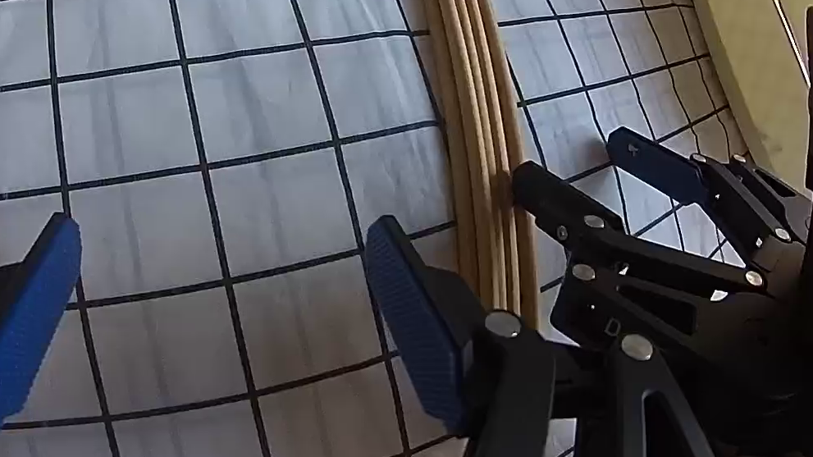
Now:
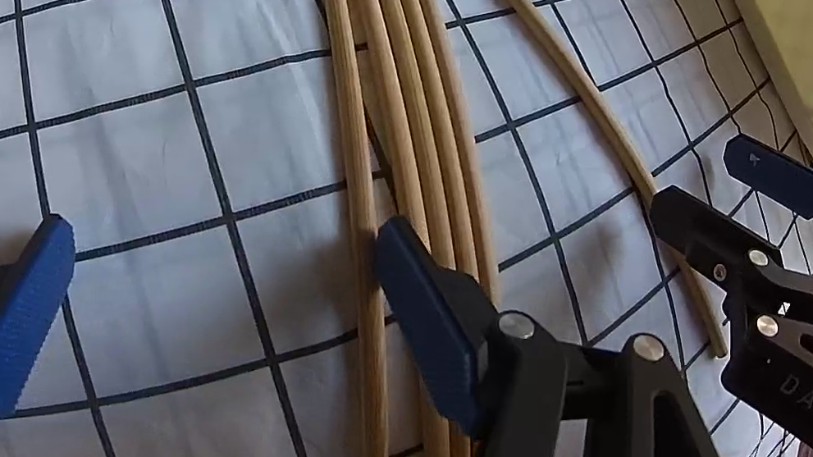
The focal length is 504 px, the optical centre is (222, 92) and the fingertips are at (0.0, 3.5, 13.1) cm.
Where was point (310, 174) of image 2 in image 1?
[394, 121]
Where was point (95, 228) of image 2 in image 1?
[234, 143]
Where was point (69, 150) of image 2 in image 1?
[217, 83]
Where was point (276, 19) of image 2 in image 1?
[367, 4]
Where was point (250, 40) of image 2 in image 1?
[350, 17]
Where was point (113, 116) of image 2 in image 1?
[251, 60]
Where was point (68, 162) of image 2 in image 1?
[217, 92]
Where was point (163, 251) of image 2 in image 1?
[291, 163]
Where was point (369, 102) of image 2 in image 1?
[430, 73]
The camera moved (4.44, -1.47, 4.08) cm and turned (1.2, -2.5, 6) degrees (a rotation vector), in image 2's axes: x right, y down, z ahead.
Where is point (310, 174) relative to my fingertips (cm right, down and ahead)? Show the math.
Same point in image 1: (394, 121)
Lens distortion: small
Without the rotation = (394, 121) rotated by (-1.2, 2.5, -6) degrees = (422, 113)
Disparity in x = 422 - 310 = 112 px
Pixels from centre = 422 - 222 = 200 px
Depth = (focal length · move right - pixels from centre · move ahead) / disparity = (504 · 4.44 - 200 · 4.08) / 112 = (2237.76 - 816) / 112 = 1421.76 / 112 = 12.7 cm
Right of the camera = (x - centre x) · depth / focal length = (310 - 222) · 12.7 / 504 = 2.2 cm
Down from the camera = (y - centre y) · depth / focal length = (174 - 92) · 12.7 / 504 = 2.1 cm
From the fingertips = (right, down, depth) - fingertips = (2.2, 2.1, 12.7) - (0.0, 3.5, 13.1) = (2.2, -1.4, -0.4) cm
If I closed now, would that point be between the fingertips? maybe
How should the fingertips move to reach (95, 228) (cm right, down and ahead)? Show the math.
Same point in image 1: (234, 143)
Lens distortion: small
Without the rotation = (234, 143) rotated by (-1.2, 2.5, -6) degrees = (262, 151)
Disparity in x = 262 - 95 = 167 px
Pixels from centre = 262 - 222 = 40 px
Depth = (focal length · move right - pixels from centre · move ahead) / disparity = (504 · 4.44 - 40 · 4.08) / 167 = (2237.76 - 163.2) / 167 = 2074.56 / 167 = 12.4 cm
Right of the camera ≈ -3.3 cm
Down from the camera ≈ 3.5 cm
From the fingertips = (right, down, depth) - fingertips = (-3.3, 3.5, 12.4) - (0.0, 3.5, 13.1) = (-3.3, 0.0, -0.7) cm
If I closed now, would that point be between the fingertips? maybe
